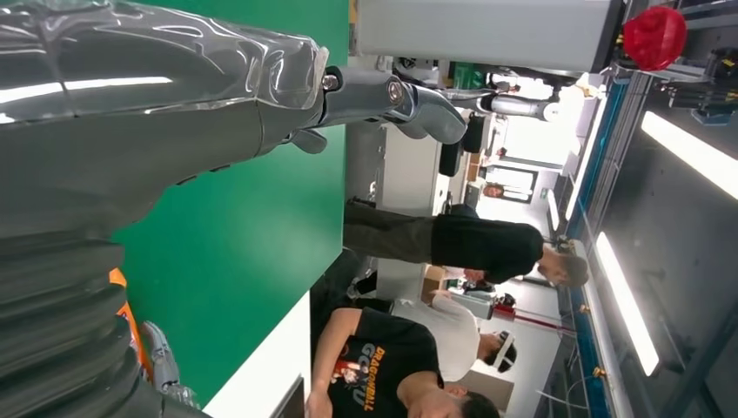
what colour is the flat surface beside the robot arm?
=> green
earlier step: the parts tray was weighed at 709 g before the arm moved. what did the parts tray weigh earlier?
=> 709 g
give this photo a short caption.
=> robot arm in a busy workshop, seen sideways
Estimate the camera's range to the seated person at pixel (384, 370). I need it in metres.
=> 1.44 metres
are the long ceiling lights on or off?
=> the long ceiling lights are on.
